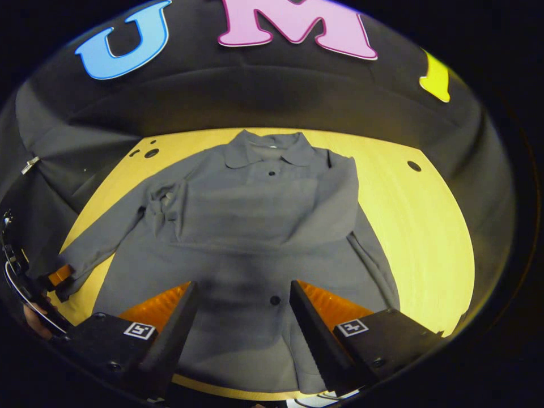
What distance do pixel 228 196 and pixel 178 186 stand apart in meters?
0.105

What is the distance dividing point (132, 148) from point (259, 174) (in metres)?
0.586

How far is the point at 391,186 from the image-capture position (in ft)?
1.247

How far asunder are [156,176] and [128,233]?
16.4cm

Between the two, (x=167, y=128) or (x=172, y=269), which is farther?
(x=167, y=128)

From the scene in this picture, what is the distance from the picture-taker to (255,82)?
35.5 centimetres

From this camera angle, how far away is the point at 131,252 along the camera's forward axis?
0.248m

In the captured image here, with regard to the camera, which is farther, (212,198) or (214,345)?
(212,198)

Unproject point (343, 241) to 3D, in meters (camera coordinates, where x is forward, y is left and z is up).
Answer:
(0.284, -0.122, -0.069)

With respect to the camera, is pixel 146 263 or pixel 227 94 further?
pixel 227 94

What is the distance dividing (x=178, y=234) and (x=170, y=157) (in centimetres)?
31.1

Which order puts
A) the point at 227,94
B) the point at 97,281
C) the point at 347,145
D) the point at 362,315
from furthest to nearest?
the point at 347,145 > the point at 227,94 > the point at 97,281 > the point at 362,315

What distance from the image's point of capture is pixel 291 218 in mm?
307

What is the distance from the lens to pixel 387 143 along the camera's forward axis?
1.692 ft

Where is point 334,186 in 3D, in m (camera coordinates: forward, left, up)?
(0.334, -0.121, 0.037)

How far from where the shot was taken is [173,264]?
246 millimetres

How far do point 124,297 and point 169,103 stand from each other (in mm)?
567

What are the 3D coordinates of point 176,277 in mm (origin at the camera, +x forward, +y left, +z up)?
(232, 143, -130)

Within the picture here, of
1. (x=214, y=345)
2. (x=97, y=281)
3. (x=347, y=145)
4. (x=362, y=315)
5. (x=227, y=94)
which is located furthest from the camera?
(x=347, y=145)

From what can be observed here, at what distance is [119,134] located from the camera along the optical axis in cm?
48.1

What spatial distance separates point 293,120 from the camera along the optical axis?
49.3 cm

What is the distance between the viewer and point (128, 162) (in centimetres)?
45.9

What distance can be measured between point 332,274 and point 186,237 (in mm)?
243
